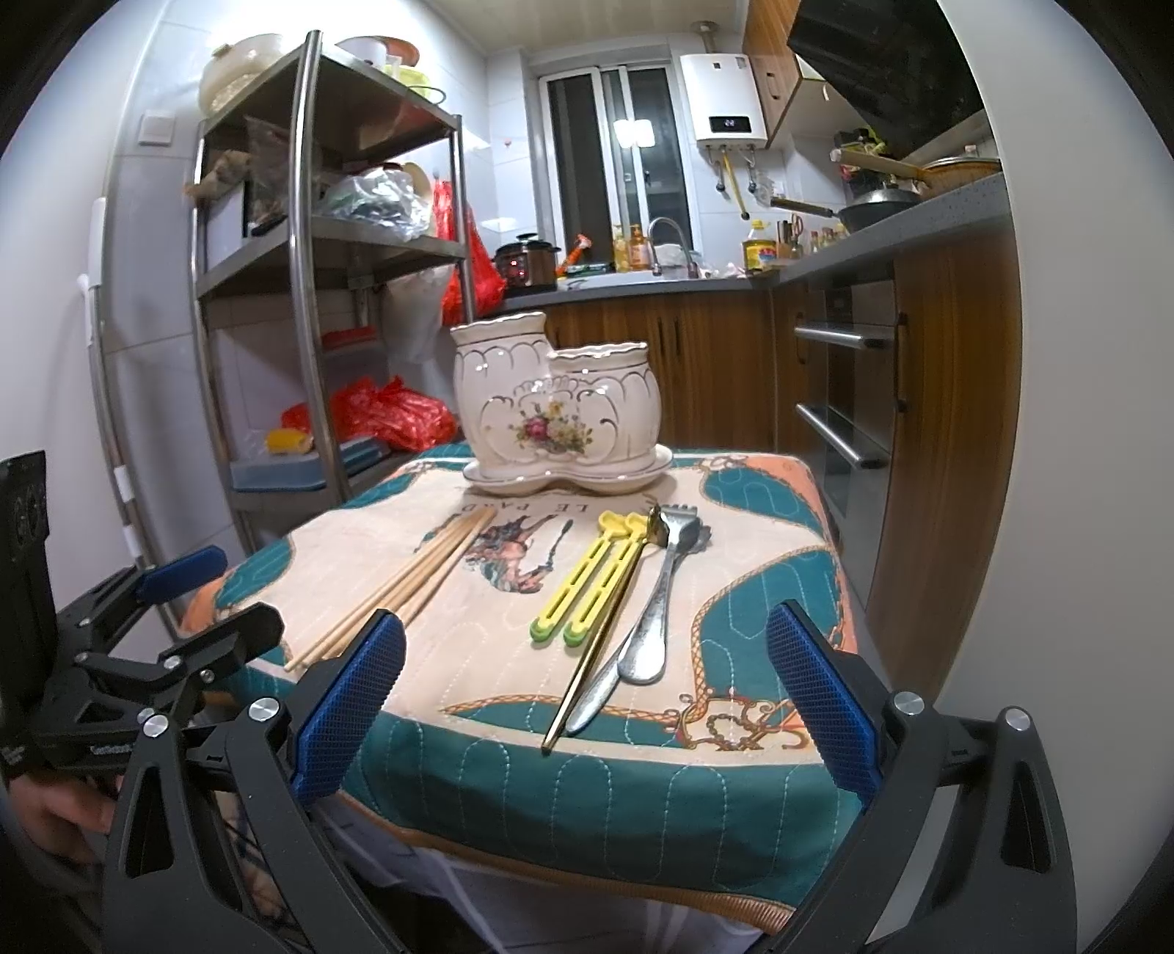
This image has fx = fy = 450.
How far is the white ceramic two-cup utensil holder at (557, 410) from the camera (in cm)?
36.5
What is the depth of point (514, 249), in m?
1.724
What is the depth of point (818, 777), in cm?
11.2
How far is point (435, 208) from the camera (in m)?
1.281
